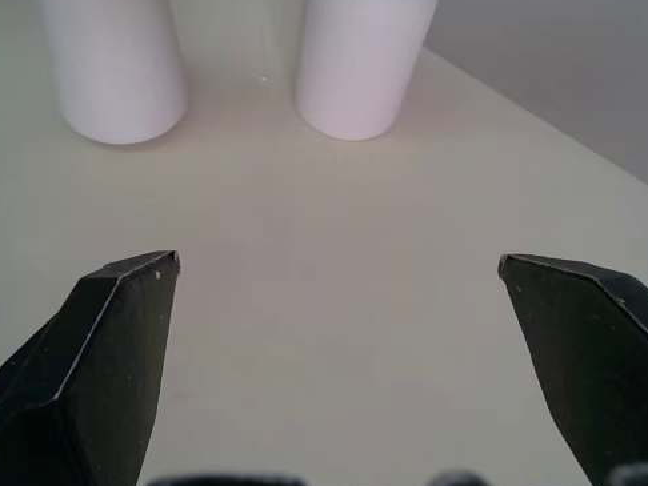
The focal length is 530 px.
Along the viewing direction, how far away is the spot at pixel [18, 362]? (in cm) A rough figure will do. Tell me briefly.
Close to 6 centimetres.
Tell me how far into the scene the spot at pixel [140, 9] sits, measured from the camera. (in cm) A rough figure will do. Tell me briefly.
That's 26 centimetres.
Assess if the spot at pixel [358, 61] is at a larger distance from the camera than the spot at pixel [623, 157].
nope
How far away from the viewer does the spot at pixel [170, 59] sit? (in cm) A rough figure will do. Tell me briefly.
30 centimetres.
